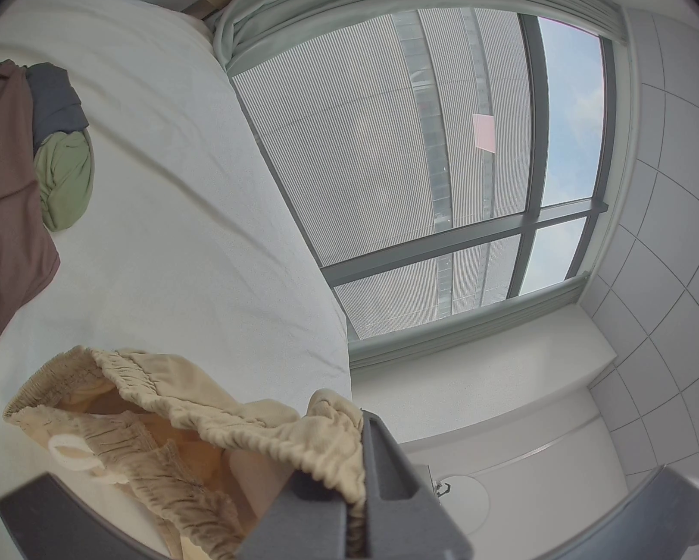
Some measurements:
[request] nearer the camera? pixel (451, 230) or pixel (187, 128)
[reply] That's pixel (187, 128).
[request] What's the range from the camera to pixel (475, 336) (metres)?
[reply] 1.94 meters from the camera.
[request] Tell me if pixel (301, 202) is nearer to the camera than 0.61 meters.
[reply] no
